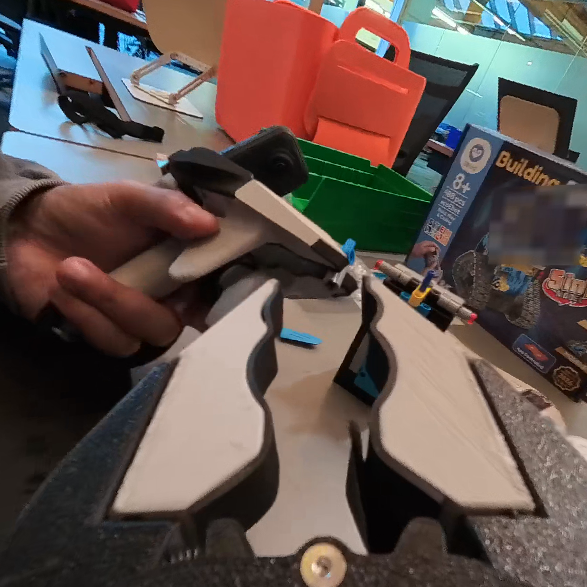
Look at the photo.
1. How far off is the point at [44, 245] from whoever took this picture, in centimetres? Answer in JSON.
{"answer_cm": 23.1}
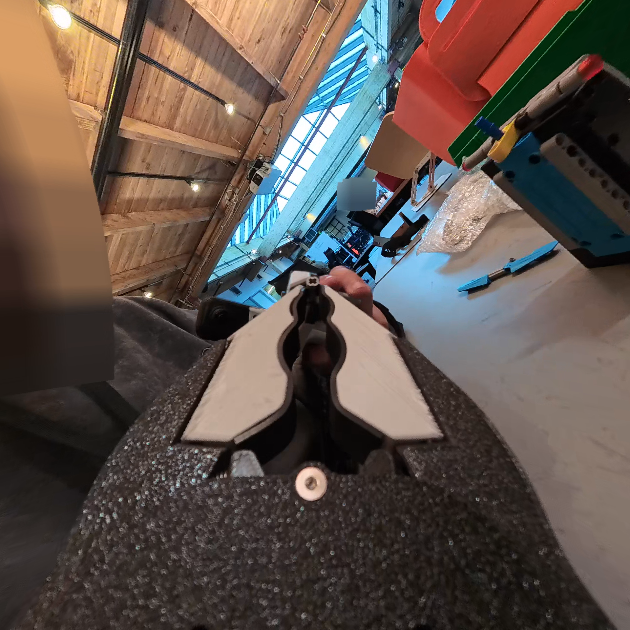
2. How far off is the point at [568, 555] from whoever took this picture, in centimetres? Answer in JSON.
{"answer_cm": 10.1}
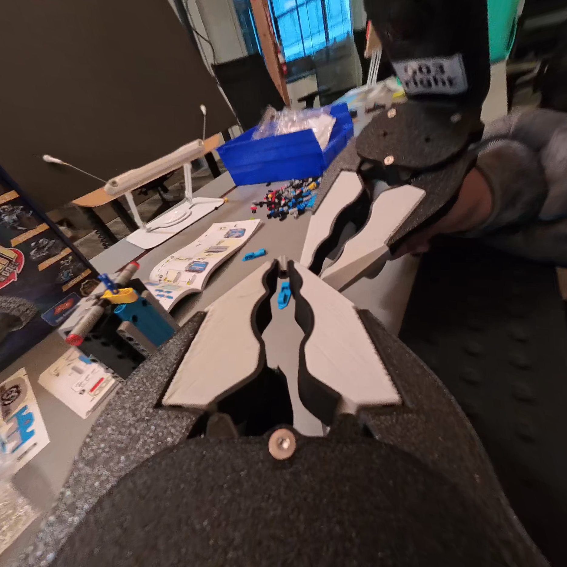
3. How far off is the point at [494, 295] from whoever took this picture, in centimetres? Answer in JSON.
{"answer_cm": 19.1}
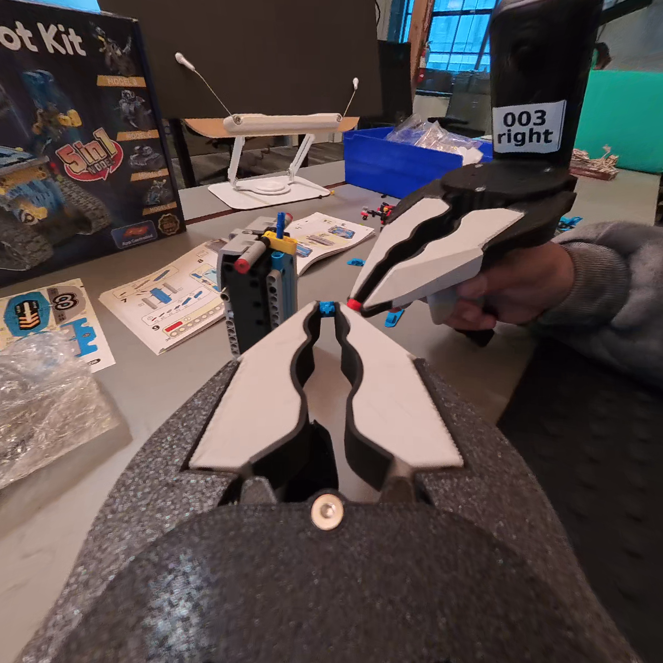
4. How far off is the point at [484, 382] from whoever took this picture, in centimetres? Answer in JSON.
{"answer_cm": 24.6}
